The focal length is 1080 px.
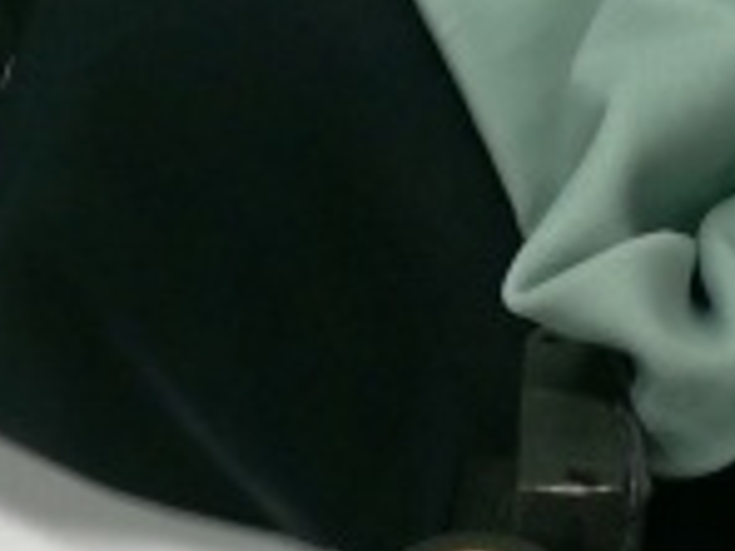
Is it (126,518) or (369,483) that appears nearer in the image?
(369,483)

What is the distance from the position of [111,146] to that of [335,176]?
1.22 inches

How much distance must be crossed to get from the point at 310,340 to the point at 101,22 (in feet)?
0.15

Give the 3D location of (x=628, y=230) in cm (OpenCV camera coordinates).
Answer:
(2.2, -0.4, 8.9)

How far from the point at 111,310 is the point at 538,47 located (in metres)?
0.06

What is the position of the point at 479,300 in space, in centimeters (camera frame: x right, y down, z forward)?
(1.1, 0.3, 10.8)

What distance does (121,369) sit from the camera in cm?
14.2

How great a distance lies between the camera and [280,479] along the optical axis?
0.408ft

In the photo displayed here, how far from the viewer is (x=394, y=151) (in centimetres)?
11.2

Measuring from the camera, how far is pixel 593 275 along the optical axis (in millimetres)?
85

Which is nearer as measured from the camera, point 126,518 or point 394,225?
point 394,225

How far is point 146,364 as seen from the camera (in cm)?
13.5

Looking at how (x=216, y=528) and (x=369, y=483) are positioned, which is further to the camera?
(x=216, y=528)

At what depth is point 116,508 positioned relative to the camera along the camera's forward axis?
170 mm

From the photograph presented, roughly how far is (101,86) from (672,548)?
0.279 ft

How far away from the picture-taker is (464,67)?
100mm

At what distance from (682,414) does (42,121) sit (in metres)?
0.09

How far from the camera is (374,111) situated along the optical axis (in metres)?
0.11

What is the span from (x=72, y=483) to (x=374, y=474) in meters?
0.07

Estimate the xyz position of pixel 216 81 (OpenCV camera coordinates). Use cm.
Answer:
(-1.6, -2.1, 12.4)

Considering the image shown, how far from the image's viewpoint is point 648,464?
0.278 feet
